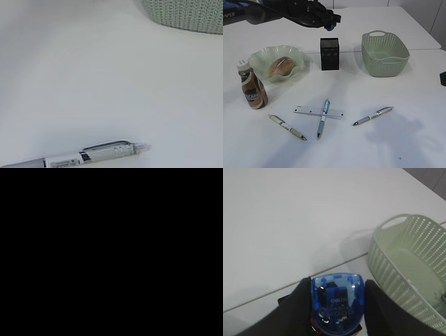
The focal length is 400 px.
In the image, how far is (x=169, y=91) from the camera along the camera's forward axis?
1.342ft

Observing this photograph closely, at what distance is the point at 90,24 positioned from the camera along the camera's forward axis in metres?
0.464

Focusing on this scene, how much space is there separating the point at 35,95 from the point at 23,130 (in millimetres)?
40

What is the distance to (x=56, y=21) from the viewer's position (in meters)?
0.469

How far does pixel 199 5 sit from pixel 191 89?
0.276ft

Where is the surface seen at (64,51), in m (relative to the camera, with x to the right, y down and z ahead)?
(-0.051, -0.035, 0.445)

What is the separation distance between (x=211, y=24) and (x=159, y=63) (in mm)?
68

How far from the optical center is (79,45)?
44.9 cm

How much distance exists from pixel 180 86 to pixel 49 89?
13.5cm

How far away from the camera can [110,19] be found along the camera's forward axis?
46.6 centimetres

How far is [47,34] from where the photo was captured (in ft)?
1.508

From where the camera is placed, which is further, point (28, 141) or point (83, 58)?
point (83, 58)

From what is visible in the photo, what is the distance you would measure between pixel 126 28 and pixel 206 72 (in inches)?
4.15

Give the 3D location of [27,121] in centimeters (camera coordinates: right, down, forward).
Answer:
(-8.3, 3.8, 40.1)

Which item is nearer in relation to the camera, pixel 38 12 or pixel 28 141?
pixel 28 141

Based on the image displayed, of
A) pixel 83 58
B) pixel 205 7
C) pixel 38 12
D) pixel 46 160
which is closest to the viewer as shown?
pixel 46 160

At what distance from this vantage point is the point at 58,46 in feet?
1.477

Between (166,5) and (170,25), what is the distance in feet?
0.121

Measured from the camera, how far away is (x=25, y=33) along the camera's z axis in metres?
0.462

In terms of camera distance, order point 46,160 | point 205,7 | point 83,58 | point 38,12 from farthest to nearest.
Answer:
point 38,12, point 83,58, point 205,7, point 46,160

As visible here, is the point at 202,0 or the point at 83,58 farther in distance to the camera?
the point at 83,58

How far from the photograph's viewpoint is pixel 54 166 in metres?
0.366

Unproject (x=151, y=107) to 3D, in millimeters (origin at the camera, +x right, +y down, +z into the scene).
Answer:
(41, 24, 400)
